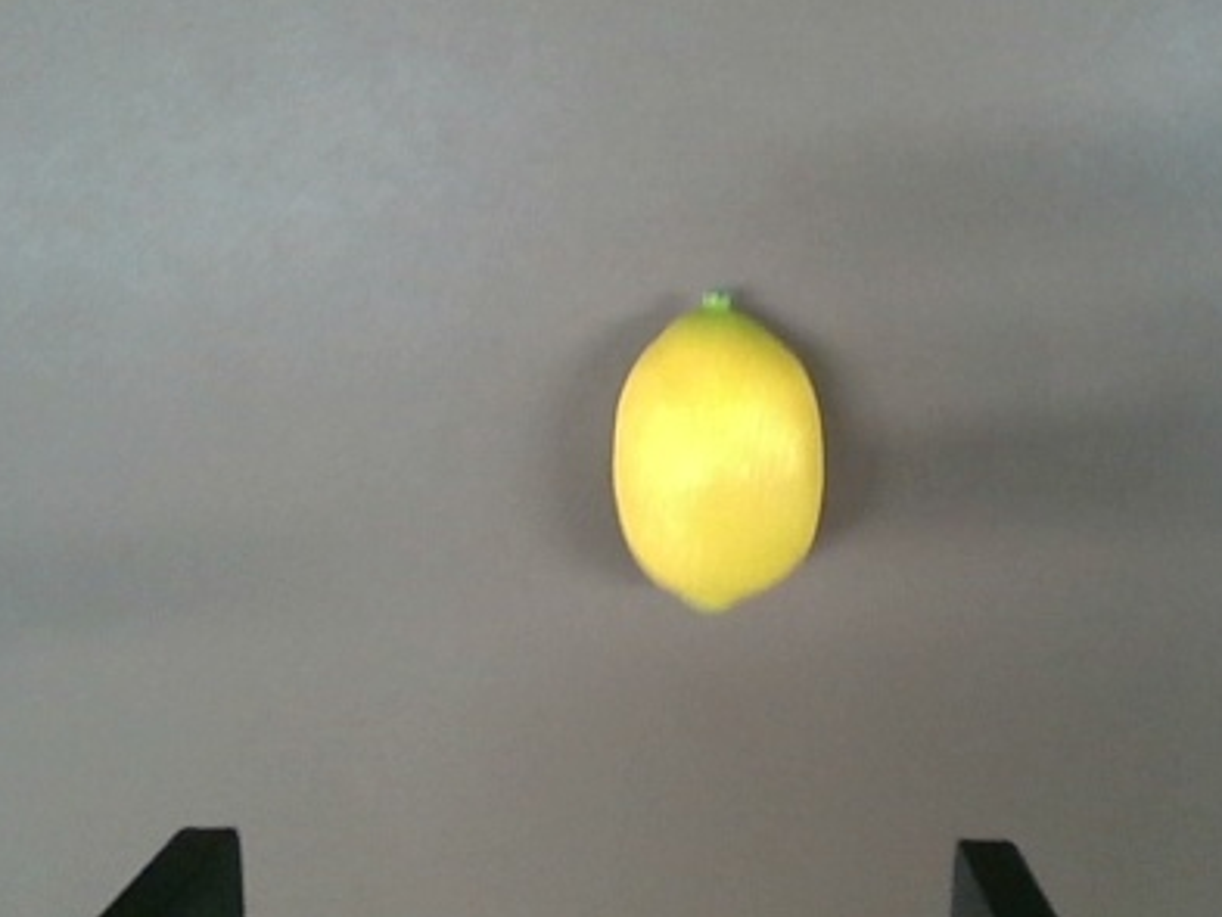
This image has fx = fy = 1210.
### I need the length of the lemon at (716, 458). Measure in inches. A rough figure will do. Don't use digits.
four inches

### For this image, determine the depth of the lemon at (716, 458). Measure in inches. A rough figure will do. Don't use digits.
thirteen inches

